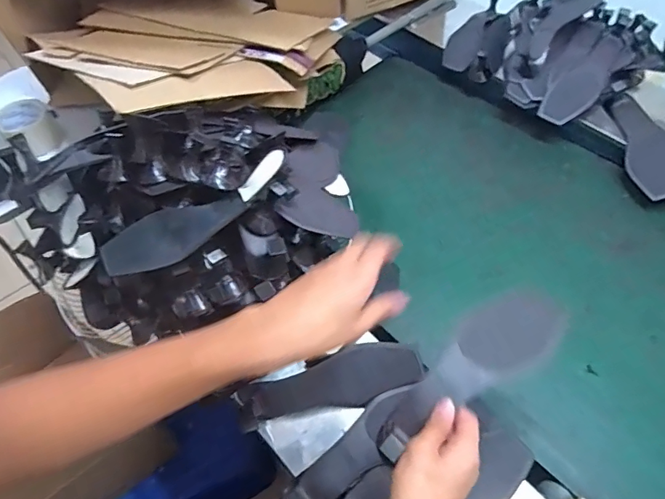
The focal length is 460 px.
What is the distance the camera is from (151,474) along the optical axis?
3.293ft

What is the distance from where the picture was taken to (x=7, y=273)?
1894 mm

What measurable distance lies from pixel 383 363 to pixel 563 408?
0.244 metres

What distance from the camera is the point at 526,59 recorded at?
88.2cm

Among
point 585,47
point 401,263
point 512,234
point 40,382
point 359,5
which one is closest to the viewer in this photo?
point 40,382

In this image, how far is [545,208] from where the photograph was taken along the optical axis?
0.814m

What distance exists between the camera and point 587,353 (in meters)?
0.642

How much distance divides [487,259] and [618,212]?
0.819 ft

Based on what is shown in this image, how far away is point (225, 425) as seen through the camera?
1.083 meters

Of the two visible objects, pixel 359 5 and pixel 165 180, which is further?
pixel 359 5

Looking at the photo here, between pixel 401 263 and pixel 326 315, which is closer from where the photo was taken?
pixel 326 315

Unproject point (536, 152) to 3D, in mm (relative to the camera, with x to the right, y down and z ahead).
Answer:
(382, -182, 870)

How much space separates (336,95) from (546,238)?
527mm

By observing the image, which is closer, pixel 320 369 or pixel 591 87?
pixel 320 369

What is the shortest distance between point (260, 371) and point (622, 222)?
2.288 feet

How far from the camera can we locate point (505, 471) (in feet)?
1.766

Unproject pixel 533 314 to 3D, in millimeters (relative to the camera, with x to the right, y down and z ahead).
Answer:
(296, 96, 682)

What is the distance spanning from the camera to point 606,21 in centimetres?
88.0

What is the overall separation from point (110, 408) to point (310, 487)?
0.958 feet

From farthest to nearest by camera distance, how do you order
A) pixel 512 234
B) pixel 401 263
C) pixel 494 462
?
pixel 512 234
pixel 401 263
pixel 494 462

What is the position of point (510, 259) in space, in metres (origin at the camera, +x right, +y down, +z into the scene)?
(0.292, 0.017, 0.759)

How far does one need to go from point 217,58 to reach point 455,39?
52.2 centimetres

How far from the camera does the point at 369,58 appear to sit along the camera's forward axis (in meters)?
1.083
